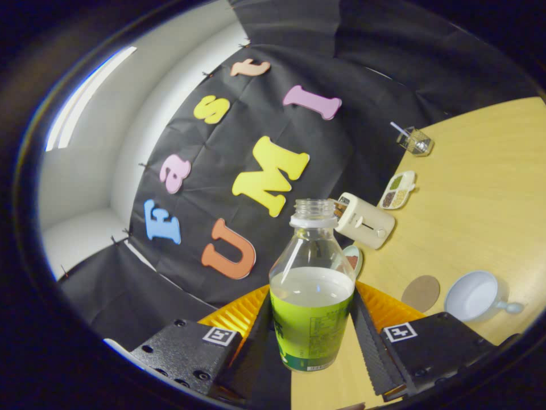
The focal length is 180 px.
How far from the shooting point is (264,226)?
2.899 feet

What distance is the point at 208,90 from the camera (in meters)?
0.937

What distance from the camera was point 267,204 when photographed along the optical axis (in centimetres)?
87.5

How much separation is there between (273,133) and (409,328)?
3.063 feet

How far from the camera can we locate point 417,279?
272mm

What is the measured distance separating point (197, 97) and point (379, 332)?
4.662ft

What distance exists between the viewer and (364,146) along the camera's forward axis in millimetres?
733

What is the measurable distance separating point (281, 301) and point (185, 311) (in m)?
1.036

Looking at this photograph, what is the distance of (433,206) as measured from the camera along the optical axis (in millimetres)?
351

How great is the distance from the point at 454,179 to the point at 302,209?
1.628ft

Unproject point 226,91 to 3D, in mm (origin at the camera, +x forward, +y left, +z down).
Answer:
(907, 344, -798)

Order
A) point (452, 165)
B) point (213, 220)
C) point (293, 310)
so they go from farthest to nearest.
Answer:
point (213, 220)
point (452, 165)
point (293, 310)

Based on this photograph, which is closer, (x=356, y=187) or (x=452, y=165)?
(x=452, y=165)

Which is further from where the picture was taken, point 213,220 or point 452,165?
point 213,220

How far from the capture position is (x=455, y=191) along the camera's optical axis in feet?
0.913

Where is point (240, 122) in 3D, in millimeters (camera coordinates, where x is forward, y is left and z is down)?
(891, 200, -508)

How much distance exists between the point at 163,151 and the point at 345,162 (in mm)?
1141

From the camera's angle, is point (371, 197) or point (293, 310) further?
point (371, 197)

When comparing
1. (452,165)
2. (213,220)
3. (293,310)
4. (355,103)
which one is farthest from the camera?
(213,220)

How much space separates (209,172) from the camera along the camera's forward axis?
944 millimetres

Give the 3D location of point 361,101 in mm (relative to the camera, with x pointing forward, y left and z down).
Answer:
(707, -411, -620)

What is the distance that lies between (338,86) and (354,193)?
674 millimetres

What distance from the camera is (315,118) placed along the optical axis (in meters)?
0.778
